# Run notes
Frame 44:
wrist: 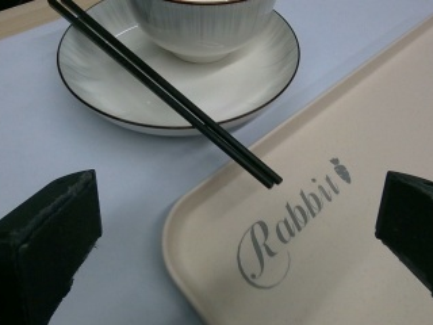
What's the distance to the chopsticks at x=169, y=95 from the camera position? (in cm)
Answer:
approx. 17.9cm
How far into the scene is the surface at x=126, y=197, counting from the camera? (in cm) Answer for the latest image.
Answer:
approx. 18.4cm
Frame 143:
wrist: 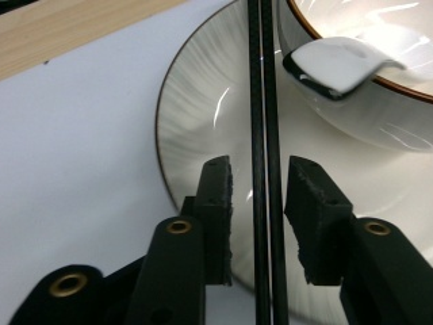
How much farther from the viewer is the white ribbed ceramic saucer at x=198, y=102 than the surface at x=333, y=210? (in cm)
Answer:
approx. 8.2cm
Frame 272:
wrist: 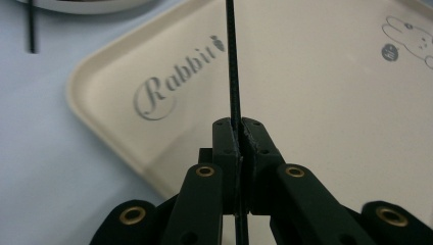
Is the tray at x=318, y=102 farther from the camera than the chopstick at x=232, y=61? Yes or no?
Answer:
yes
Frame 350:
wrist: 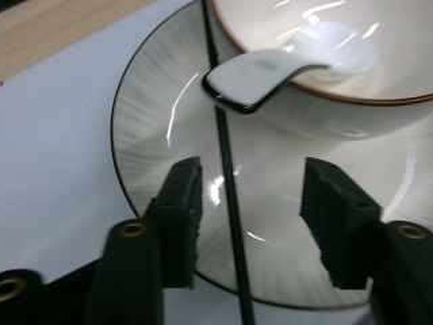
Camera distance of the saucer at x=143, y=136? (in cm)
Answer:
approx. 15.4cm
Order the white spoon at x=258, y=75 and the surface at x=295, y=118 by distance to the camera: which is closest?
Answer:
the white spoon at x=258, y=75
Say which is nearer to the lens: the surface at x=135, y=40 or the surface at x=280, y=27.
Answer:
the surface at x=280, y=27
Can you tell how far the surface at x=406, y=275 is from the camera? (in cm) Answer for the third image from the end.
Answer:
approx. 5.2cm
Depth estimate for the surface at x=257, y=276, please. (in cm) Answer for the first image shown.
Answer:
approx. 16.0cm
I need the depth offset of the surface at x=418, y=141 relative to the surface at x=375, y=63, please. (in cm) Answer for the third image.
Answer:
approx. -3.7cm
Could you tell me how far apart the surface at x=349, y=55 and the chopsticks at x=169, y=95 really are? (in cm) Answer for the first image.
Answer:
approx. 19.2cm
